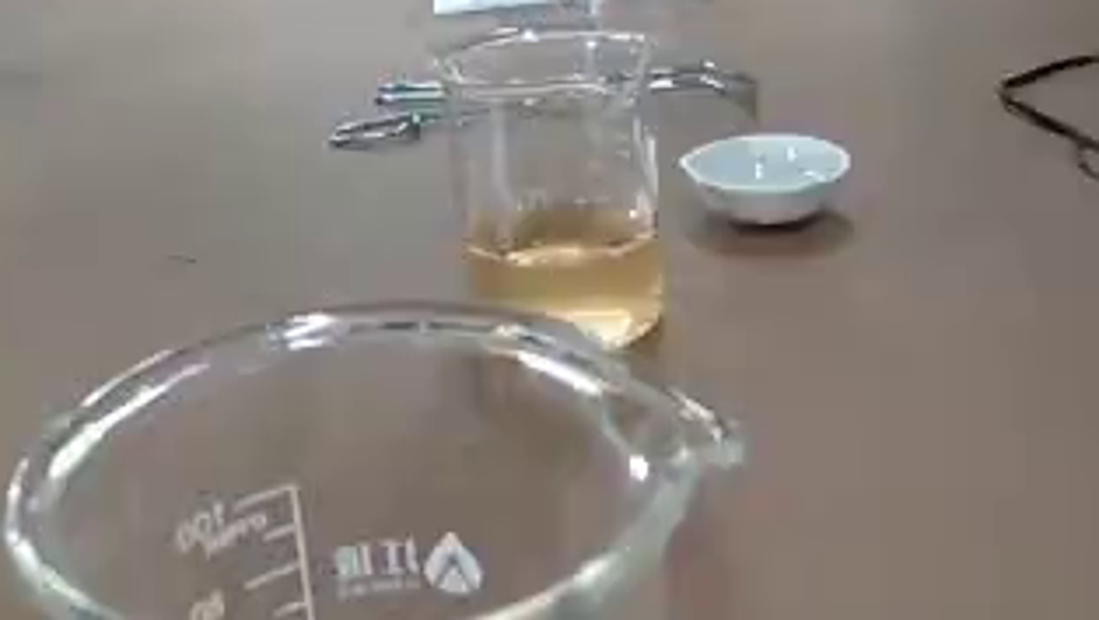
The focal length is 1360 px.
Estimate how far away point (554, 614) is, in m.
0.116
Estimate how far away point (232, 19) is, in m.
1.134
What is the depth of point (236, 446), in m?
0.155
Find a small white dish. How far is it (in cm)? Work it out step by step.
Position in the image: (757, 176)
Edge pixels: (691, 180), (841, 180)
Size in pixels = 841 − 691 = 150 px
True size ≈ 5.9 cm
Distance = focal length × true size / size in pixels = 1360 × 5.9 / 150 = 53.5 cm
